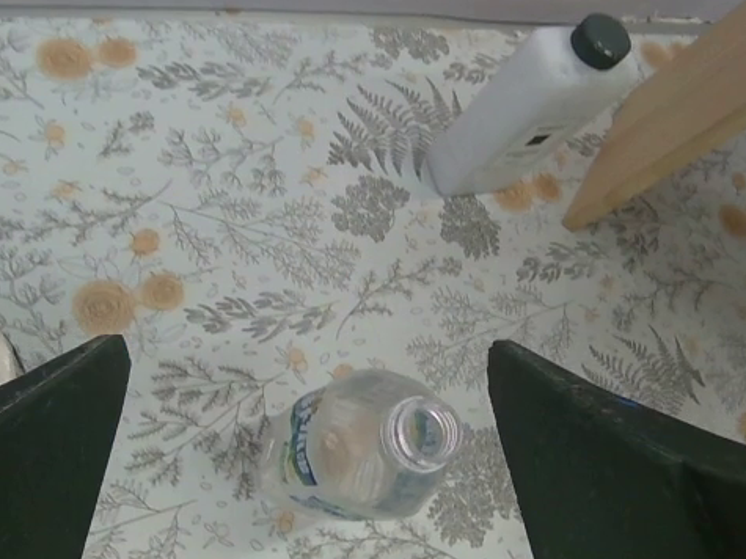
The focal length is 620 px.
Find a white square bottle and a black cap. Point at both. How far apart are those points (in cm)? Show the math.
White square bottle: at (566, 74), depth ≈ 38.7 cm
Black cap: at (600, 43), depth ≈ 37.9 cm
Offset in the image plane ≈ 2.5 cm
Depth offset = 38.7 - 37.9 = 0.8 cm
Distance = sqrt(offset in the image plane^2 + depth offset^2) = sqrt(2.5^2 + 0.8^2) = 2.6 cm
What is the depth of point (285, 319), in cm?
45.0
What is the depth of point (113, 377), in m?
0.140
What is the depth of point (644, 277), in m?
0.562
